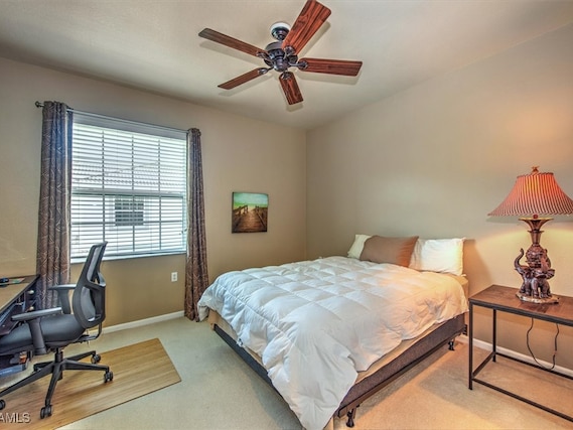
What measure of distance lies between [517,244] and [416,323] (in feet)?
4.54

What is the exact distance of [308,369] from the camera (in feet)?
4.87

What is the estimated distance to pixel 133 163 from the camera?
324 centimetres

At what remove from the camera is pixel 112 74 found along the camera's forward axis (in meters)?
2.85

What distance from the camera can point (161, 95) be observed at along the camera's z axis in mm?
3370

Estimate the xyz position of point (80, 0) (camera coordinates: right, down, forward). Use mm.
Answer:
(-1471, -1525, 1860)

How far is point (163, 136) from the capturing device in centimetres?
343

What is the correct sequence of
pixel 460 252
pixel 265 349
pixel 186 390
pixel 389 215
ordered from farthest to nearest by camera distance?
pixel 389 215
pixel 460 252
pixel 186 390
pixel 265 349

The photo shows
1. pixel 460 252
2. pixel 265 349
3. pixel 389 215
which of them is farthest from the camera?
pixel 389 215

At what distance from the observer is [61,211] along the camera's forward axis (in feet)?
8.82

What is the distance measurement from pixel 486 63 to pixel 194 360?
406 cm

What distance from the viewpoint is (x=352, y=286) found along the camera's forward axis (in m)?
2.28

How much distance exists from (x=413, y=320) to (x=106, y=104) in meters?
3.82

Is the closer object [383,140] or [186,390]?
[186,390]

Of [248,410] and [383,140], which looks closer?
[248,410]

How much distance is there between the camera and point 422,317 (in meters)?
2.08

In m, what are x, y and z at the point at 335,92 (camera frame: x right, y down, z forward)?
(0.61, -1.54, 3.33)

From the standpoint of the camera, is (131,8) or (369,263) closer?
(131,8)

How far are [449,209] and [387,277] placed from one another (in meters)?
1.18

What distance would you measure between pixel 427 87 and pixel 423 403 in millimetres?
3182

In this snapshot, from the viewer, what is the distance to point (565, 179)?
2269 millimetres

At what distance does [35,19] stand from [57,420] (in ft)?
9.66

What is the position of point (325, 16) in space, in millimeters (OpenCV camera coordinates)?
(224, -1142, 1526)
